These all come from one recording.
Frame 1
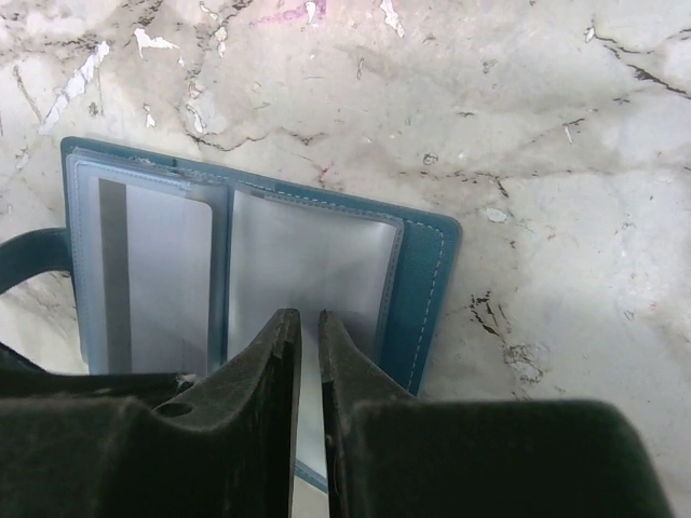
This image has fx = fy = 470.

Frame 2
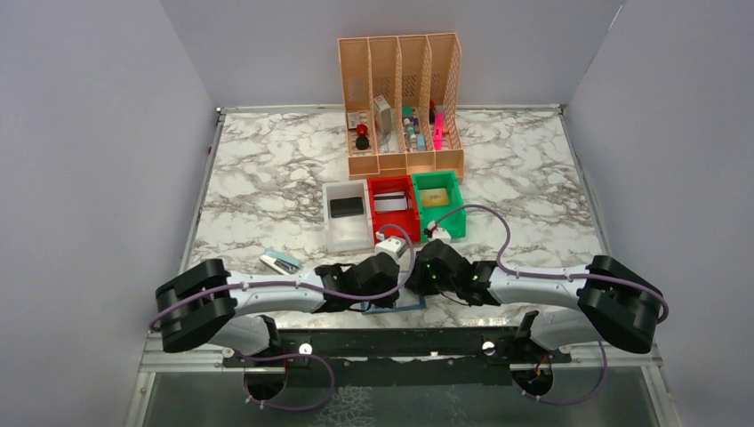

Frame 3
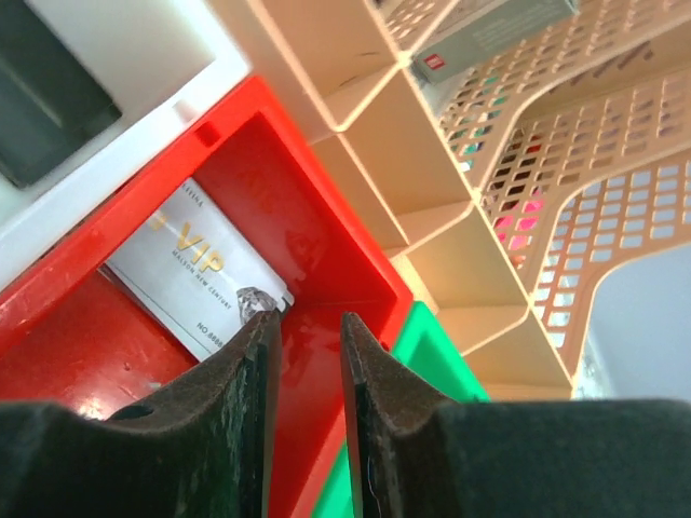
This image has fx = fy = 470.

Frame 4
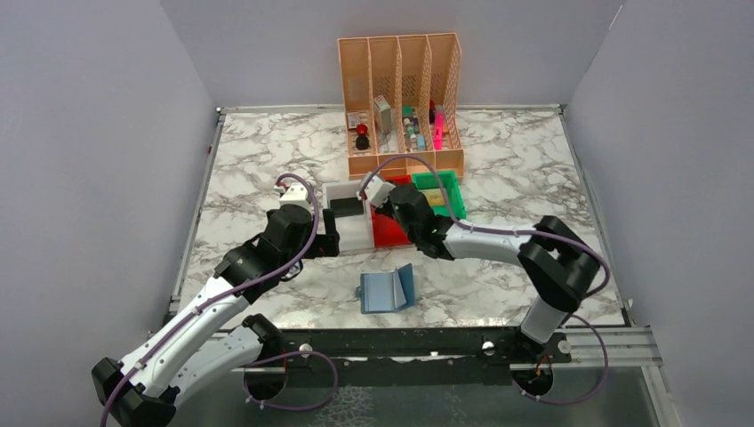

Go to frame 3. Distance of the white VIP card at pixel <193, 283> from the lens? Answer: The range from the camera to the white VIP card at pixel <193, 283> is 21.0 cm.
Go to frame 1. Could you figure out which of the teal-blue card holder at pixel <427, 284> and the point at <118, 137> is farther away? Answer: As for the teal-blue card holder at pixel <427, 284> and the point at <118, 137>, the farther away is the point at <118, 137>.
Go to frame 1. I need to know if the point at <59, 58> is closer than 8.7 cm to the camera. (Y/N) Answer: N
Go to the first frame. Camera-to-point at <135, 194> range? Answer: The range from the camera to the point at <135, 194> is 16.7 cm.
